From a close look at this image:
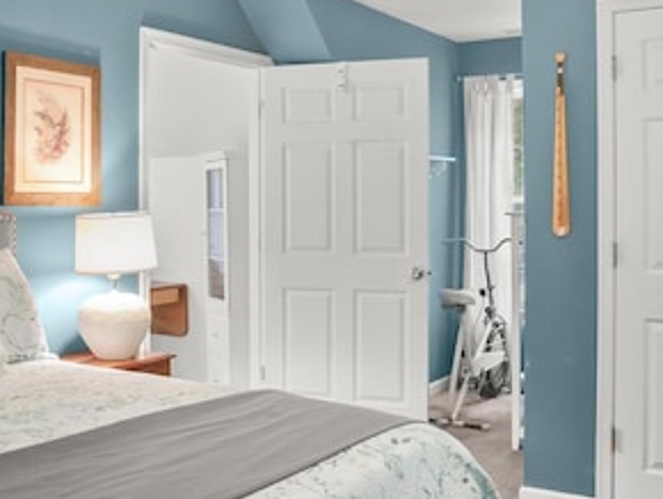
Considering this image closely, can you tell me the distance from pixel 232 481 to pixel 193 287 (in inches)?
147

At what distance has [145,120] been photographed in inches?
153

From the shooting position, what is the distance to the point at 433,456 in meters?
2.03

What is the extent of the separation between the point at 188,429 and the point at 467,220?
14.6 feet

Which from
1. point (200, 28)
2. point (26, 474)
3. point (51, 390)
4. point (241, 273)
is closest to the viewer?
point (26, 474)

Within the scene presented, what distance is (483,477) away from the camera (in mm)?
2165

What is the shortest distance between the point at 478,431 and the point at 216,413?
3.06m

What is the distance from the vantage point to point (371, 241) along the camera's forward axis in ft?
14.2

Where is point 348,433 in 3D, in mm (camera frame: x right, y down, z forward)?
(36, 419, 1985)

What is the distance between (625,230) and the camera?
138 inches

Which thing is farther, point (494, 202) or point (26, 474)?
point (494, 202)

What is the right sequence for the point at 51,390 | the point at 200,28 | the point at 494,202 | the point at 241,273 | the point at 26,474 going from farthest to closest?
the point at 494,202 → the point at 241,273 → the point at 200,28 → the point at 51,390 → the point at 26,474

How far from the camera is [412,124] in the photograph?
427 centimetres

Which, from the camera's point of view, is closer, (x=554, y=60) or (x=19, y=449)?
(x=19, y=449)

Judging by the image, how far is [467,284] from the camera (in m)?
6.27

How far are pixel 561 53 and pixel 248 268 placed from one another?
238 centimetres

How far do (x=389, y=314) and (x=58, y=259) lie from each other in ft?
5.46

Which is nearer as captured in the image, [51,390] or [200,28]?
[51,390]

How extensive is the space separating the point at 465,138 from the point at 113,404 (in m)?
4.44

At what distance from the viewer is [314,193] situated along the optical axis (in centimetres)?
440

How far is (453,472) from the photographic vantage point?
2060mm

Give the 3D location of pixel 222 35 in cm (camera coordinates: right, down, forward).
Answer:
(-58, -113, 435)

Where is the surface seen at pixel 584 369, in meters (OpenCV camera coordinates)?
(1.04, 0.49, 3.61)
